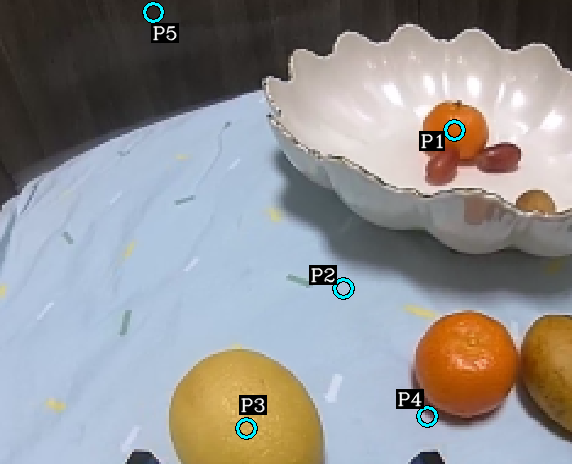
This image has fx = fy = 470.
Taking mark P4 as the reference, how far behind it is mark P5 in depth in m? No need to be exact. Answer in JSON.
{"value_m": 0.31}
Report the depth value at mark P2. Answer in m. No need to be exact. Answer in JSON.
{"value_m": 0.24}
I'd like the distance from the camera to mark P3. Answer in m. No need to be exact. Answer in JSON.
{"value_m": 0.14}
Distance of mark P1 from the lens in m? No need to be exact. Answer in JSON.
{"value_m": 0.30}
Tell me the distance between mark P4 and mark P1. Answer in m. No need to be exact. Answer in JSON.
{"value_m": 0.20}
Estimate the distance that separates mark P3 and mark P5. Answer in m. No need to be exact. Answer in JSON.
{"value_m": 0.50}
